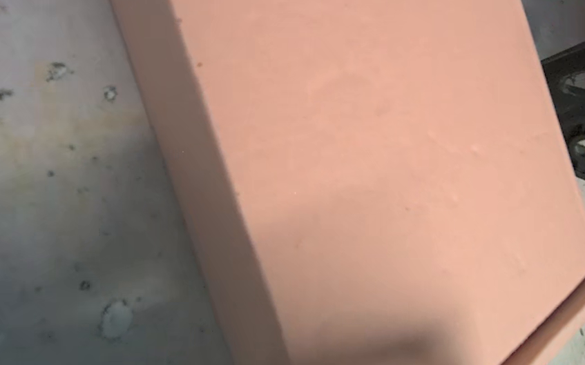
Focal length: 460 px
Estimate depth: the spot at (161,265). [centimetres] About 12.1 cm.
Find the depth of the spot at (58,361). [centimetres] I'd say 11.2 cm.
What's the z-distance of the spot at (133,313) from the camera? [centimetres] It's about 11.8 cm away.
In this picture, how far from the camera is the spot at (458,282)? [centimetres] Roughly 10.6 cm.
How far from the camera would you say the spot at (23,3) is? [centimetres] Roughly 11.5 cm.
i need the depth for the spot at (202,283)
[centimetres] Roughly 12.4 cm.
Distance of the spot at (3,225) from the lens? [centimetres] It's 11.0 cm away.
